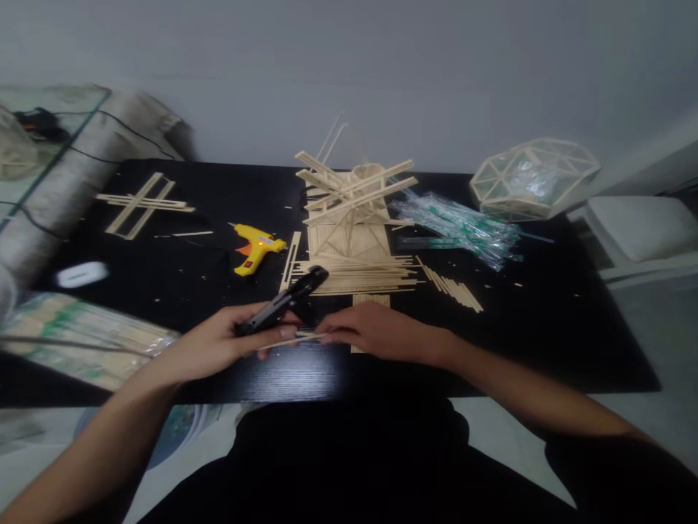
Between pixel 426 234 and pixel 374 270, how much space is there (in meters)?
0.157

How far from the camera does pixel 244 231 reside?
1.430 feet

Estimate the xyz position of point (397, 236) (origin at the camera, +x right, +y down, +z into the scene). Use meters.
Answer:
(0.097, -0.068, 0.457)

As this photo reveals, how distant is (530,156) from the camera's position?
1.179ft

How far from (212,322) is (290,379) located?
374 mm

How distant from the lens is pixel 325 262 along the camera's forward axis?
1.366ft

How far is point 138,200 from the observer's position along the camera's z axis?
43.3cm

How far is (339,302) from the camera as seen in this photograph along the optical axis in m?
0.398

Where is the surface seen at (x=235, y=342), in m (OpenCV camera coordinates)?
(-0.108, 0.102, 0.226)

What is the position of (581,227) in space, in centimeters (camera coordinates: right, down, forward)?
(130.4, -25.4, 124.7)

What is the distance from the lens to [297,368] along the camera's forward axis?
0.522m

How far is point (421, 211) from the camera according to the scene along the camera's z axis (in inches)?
18.27

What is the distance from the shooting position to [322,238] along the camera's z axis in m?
0.445

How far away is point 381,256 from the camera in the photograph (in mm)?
428

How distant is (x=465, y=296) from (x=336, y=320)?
259mm
